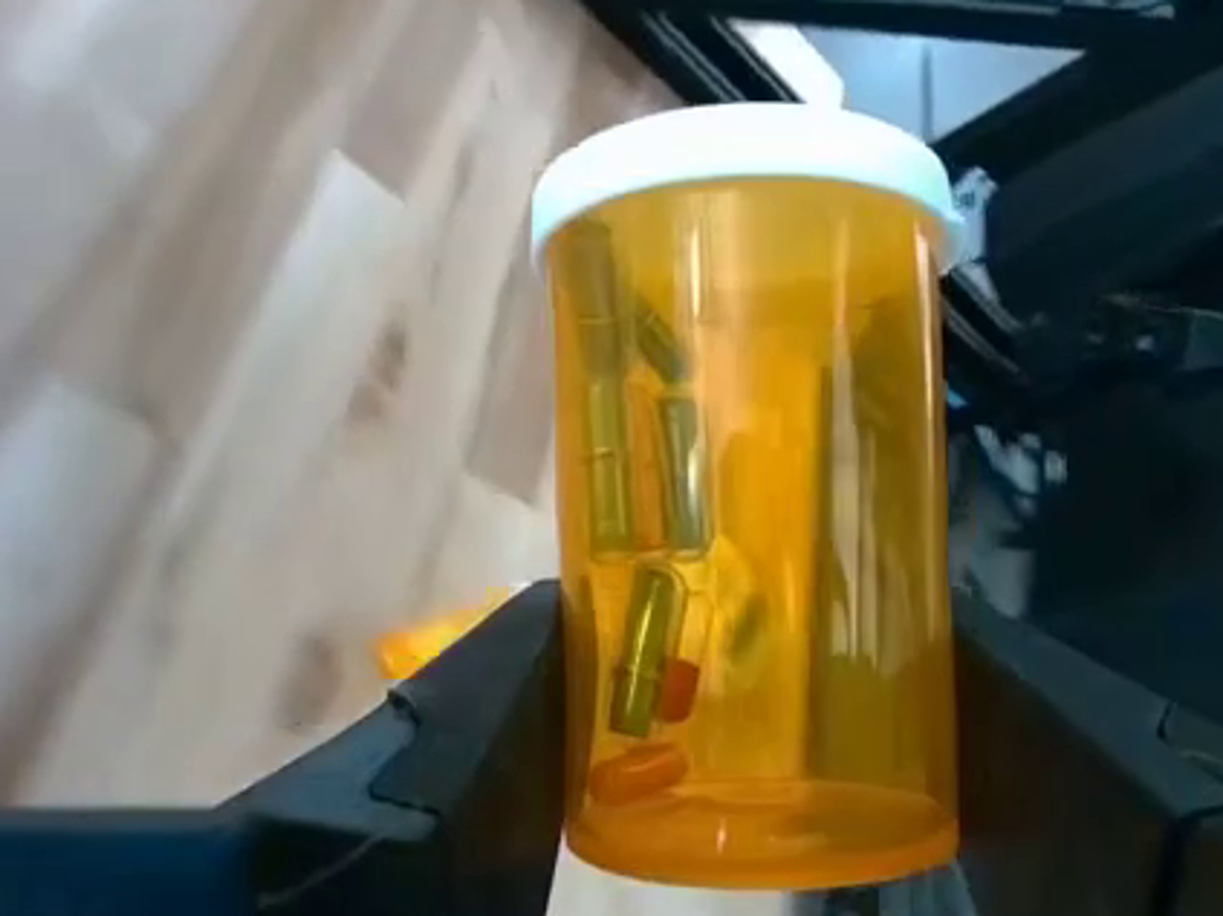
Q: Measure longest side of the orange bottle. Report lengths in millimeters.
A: Roughly 73 mm.
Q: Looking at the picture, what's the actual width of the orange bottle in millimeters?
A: Roughly 39 mm.
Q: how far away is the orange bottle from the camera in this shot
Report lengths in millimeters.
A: Roughly 87 mm.
